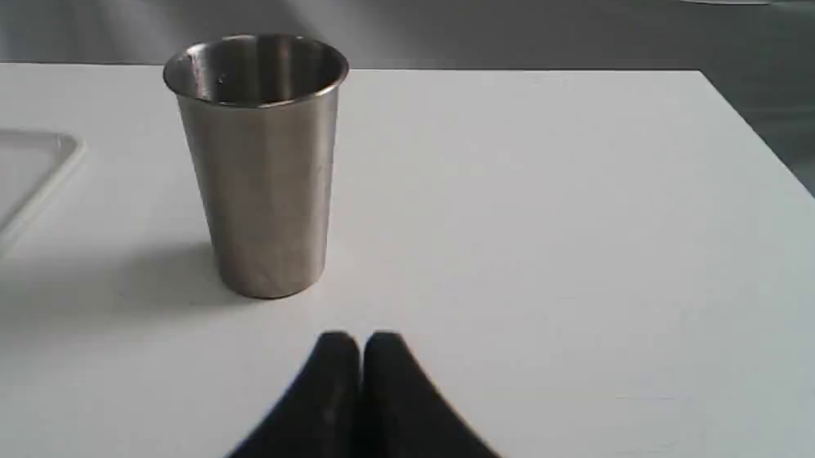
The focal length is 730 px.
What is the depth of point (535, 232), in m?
0.471
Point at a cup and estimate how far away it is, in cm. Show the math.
Location: (253, 82)
Edges: (229, 287), (260, 35)
Size in the image = sqrt((260 - 229)^2 + (287 - 35)^2) = 254 px
Physical size ≈ 13.8 cm
Distance = focal length * physical size / size in the image = 730 * 13.8 / 254 = 39.7 cm
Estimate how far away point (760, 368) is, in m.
0.377
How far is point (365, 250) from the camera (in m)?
0.447
